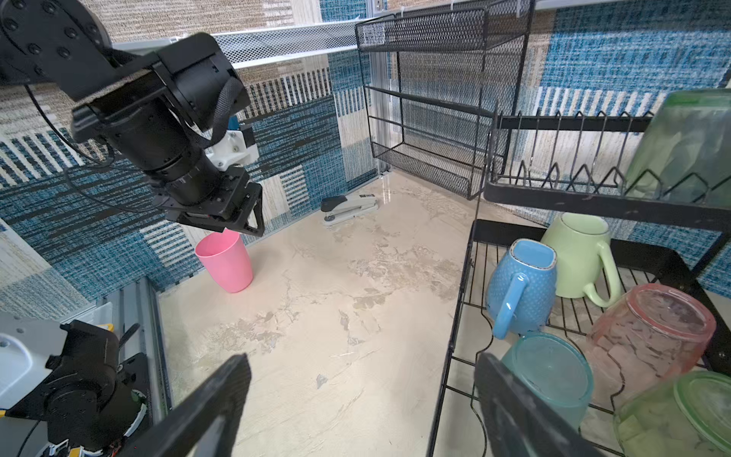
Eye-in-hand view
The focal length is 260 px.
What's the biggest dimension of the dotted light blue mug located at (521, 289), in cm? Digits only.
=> 12.2
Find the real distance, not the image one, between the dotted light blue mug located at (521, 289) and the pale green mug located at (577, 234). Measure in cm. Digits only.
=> 12.1
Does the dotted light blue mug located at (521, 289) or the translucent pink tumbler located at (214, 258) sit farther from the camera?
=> translucent pink tumbler
